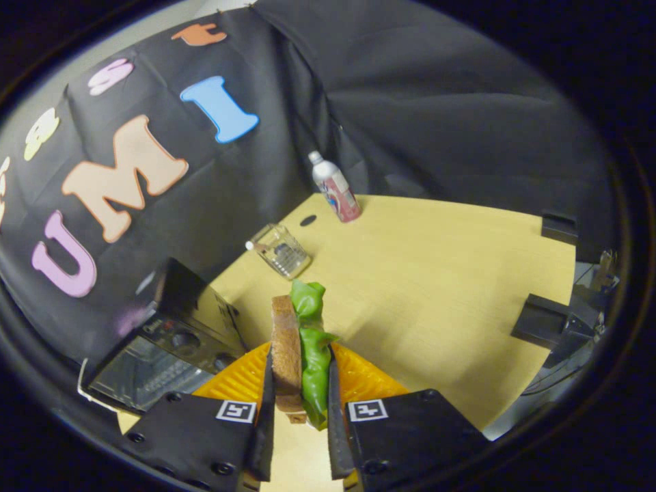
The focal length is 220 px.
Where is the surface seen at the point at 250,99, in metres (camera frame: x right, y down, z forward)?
(-0.245, -0.587, 0.577)

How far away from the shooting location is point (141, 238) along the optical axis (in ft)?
1.668

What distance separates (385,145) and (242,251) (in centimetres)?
69.6

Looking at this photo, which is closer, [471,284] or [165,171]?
[471,284]

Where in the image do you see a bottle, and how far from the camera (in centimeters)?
(334, 186), 45.1 centimeters

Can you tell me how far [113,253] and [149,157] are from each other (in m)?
0.364

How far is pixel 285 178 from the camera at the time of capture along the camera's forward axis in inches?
28.48

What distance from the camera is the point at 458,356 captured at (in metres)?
0.188

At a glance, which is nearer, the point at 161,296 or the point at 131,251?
the point at 161,296

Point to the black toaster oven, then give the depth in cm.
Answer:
(169,348), 18.0 cm

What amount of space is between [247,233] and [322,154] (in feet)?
1.456

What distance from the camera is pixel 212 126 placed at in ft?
1.792

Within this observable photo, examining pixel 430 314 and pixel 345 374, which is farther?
pixel 430 314

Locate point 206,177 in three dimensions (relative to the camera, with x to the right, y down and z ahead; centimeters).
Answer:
(-36.9, -25.0, 58.8)

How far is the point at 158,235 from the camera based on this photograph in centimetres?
54.2

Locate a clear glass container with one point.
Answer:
(282,251)

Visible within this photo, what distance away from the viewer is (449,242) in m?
0.326

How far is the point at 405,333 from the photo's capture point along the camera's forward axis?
245 millimetres

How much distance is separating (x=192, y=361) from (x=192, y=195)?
570mm

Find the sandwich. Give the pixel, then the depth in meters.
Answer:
(298, 355), 0.103 meters

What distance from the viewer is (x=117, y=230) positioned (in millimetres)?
452
